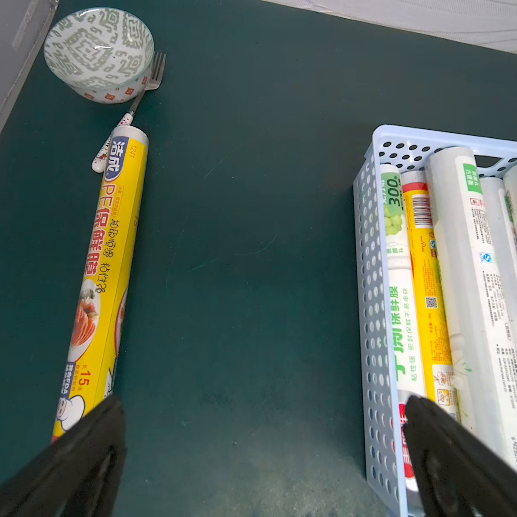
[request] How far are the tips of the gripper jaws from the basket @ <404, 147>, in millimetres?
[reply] approx. 311 millimeters
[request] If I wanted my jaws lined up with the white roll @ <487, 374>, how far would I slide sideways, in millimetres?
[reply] 181 millimeters right
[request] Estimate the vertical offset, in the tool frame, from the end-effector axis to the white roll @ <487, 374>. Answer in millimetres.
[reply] 107 millimeters down
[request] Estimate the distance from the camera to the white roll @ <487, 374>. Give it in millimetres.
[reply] approx. 241 millimeters
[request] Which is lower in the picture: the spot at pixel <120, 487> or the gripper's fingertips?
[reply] the spot at pixel <120, 487>
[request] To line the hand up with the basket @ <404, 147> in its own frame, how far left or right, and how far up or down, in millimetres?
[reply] 149 millimeters right and 38 millimeters up
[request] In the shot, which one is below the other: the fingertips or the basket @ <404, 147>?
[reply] the fingertips
